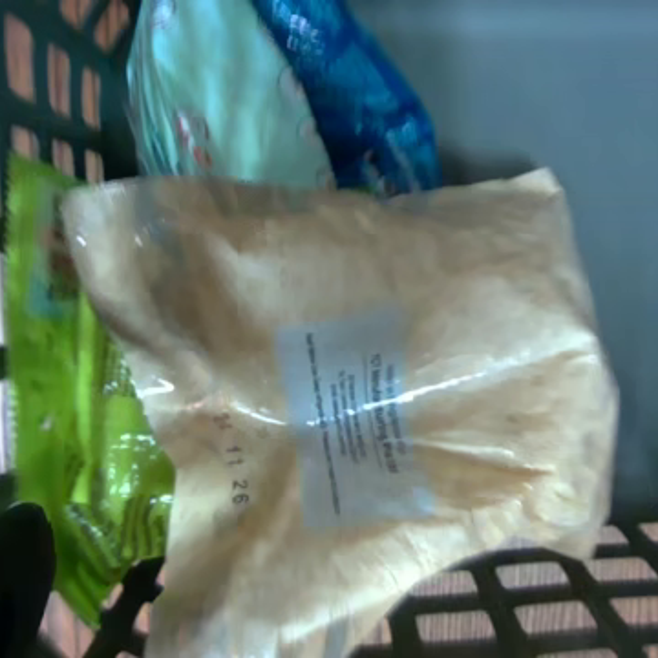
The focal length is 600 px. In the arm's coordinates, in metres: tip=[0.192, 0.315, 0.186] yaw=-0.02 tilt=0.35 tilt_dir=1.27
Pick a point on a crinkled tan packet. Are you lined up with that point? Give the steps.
Crinkled tan packet: pixel (351, 329)
Where the gripper would land: (329, 423)
Gap right in the picture ≈ 0.006 m
Gap up in the picture ≈ 0.026 m
Picture right, in the arm's axes = (cos(yaw), sin(yaw)) = (cos(-0.02), sin(-0.02)) = (1.000, -0.020)
Picture up, in the arm's axes = (-sin(yaw), cos(yaw)) = (0.020, 1.000)
Move = gap right × picture right + gap up × picture up = 0.006 × (1.000, -0.020) + 0.026 × (0.020, 1.000) = (0.007, 0.026) m
Goal = tip + move = (0.192, 0.315) + (0.007, 0.026) = (0.199, 0.341) m
Length of the move = √(0.007² + 0.026²) = 0.027 m
Lined up (within 0.02 m)? 0.027 ≥ 0.02, so no
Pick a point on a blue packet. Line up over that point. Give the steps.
Blue packet: pixel (377, 134)
Where the gripper would land: (329, 423)
Gap right in the picture ≈ 0.021 m
Gap up in the picture ≈ 0.090 m
Picture right, in the arm's axes = (cos(yaw), sin(yaw)) = (cos(-0.02), sin(-0.02)) = (1.000, -0.020)
Picture up, in the arm's axes = (-sin(yaw), cos(yaw)) = (0.020, 1.000)
Move = gap right × picture right + gap up × picture up = 0.021 × (1.000, -0.020) + 0.090 × (0.020, 1.000) = (0.023, 0.090) m
Goal = tip + move = (0.192, 0.315) + (0.023, 0.090) = (0.215, 0.405) m
Length of the move = √(0.023² + 0.090²) = 0.093 m
Lined up already (within 0.02 m)? 0.093 ≥ 0.02, so no
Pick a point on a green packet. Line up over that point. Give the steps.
Green packet: pixel (95, 474)
Where the gripper would land: (329, 423)
Gap right in the picture ≈ -0.073 m
Gap up in the picture ≈ -0.023 m
Picture right, in the arm's axes = (cos(yaw), sin(yaw)) = (cos(-0.02), sin(-0.02)) = (1.000, -0.020)
Picture up, in the arm's axes = (-sin(yaw), cos(yaw)) = (0.020, 1.000)
Move = gap right × picture right + gap up × picture up = -0.073 × (1.000, -0.020) + (-0.023) × (0.020, 1.000) = (-0.073, -0.022) m
Goal = tip + move = (0.192, 0.315) + (-0.073, -0.022) = (0.119, 0.293) m
Length of the move = √((-0.073)² + (-0.022)²) = 0.076 m
Lined up already (within 0.02 m)? 0.076 ≥ 0.02, so no
